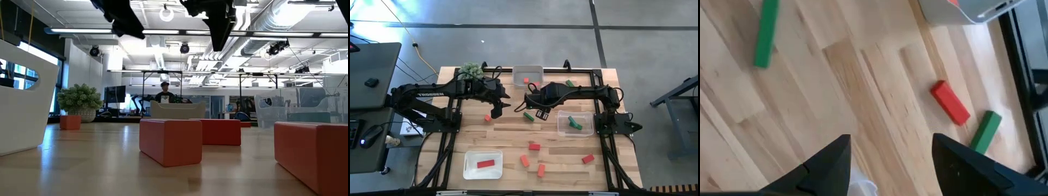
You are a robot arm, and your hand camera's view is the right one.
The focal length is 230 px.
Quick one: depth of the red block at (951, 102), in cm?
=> Approximately 35.6 cm.
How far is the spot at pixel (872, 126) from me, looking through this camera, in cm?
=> 33.2 cm, roughly.
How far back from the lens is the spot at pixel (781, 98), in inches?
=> Roughly 11.0 in.
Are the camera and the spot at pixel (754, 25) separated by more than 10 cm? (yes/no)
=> Yes
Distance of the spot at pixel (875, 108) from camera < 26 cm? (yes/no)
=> No
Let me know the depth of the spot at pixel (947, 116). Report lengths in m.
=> I'd estimate 0.381 m.
